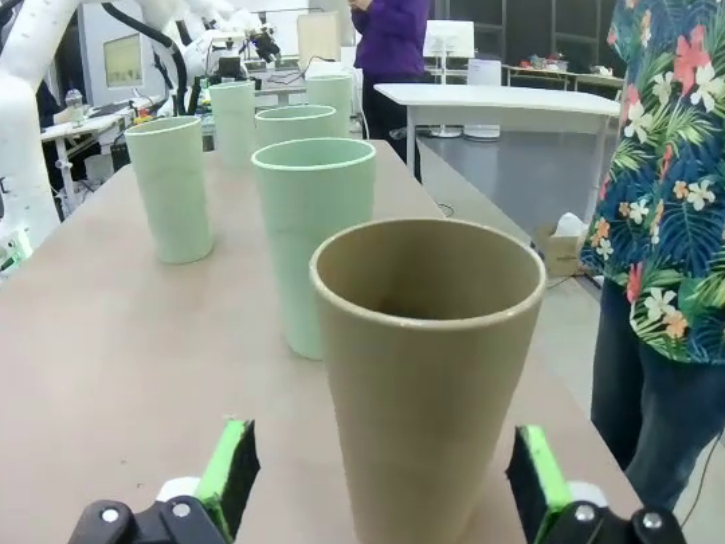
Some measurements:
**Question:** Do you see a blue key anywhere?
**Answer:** no

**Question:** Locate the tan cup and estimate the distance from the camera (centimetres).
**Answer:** (426, 375), 14 cm

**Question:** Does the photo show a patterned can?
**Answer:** no

